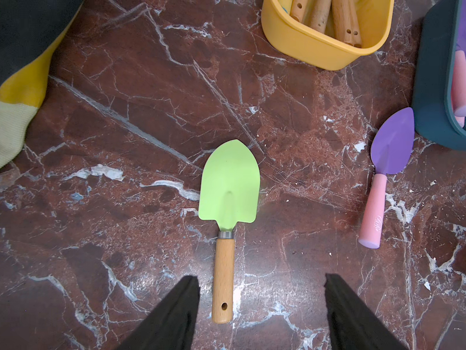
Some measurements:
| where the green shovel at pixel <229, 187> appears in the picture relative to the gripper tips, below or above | above |
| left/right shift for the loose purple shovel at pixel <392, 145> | right: 21.0 centimetres |
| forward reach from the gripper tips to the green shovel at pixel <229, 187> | 15.1 centimetres |
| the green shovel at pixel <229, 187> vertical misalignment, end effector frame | down: 3.7 centimetres |
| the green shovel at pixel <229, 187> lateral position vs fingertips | left: 4.0 centimetres |
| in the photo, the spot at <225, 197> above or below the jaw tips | above |
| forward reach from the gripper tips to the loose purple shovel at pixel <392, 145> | 23.5 centimetres |
